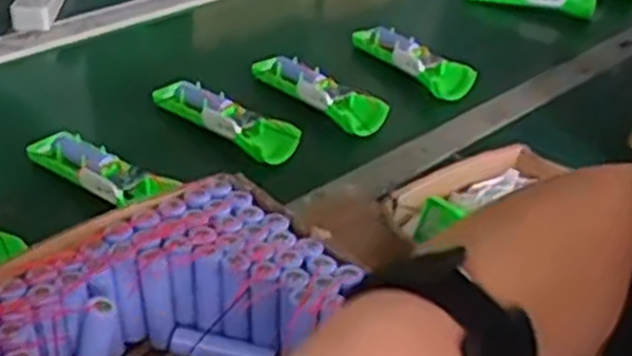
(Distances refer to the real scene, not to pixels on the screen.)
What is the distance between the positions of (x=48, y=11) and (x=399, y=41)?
414 millimetres

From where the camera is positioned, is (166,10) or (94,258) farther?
(166,10)

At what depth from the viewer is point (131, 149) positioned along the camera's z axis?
1.101 meters

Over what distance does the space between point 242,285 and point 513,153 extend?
0.282 meters

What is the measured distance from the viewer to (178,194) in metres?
0.539

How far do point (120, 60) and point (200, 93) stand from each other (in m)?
0.321

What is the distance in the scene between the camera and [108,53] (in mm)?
1061

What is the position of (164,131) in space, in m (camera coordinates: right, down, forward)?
(-0.207, -0.063, 1.093)

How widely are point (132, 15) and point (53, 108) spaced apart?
6.40 inches

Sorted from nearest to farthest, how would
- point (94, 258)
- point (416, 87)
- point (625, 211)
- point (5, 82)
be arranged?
point (625, 211) → point (94, 258) → point (416, 87) → point (5, 82)

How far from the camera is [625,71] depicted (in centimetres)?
99.5

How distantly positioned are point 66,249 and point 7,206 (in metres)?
0.646

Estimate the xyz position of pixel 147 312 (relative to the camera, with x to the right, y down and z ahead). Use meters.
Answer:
(-0.107, 0.085, 0.504)

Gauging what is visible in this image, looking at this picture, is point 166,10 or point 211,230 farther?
point 166,10

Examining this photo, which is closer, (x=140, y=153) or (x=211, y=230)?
(x=211, y=230)

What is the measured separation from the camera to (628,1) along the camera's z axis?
118.2cm

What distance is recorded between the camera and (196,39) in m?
1.113

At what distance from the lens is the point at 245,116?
75.9 cm

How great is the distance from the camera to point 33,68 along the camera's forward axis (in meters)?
1.023

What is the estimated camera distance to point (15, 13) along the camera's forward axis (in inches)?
36.66

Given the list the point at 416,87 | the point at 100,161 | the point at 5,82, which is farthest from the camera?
the point at 5,82

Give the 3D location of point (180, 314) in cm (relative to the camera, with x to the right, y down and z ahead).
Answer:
(-8.6, 8.7, 51.0)

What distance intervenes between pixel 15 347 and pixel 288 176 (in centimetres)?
65.1
